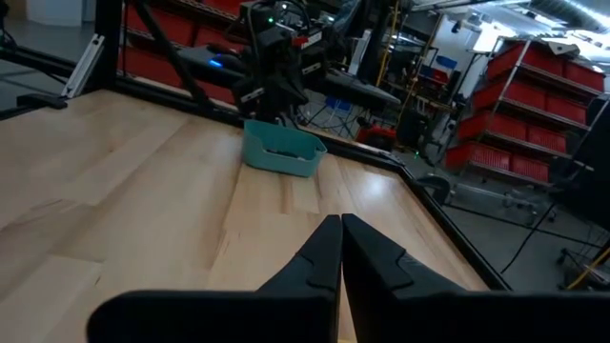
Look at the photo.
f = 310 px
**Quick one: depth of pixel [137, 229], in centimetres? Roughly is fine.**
In camera coordinates, pixel [137, 229] has a depth of 32 centimetres.

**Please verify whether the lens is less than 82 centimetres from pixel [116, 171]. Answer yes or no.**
yes

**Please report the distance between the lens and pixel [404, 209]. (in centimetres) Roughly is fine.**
Along the camera's viewing axis, pixel [404, 209] is 61 centimetres out.

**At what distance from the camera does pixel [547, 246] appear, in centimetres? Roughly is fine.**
From the lens, pixel [547, 246] is about 307 centimetres away.

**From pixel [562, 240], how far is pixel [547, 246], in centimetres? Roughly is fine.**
Pixel [562, 240] and pixel [547, 246] are 45 centimetres apart.

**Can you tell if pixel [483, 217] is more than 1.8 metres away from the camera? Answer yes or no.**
yes

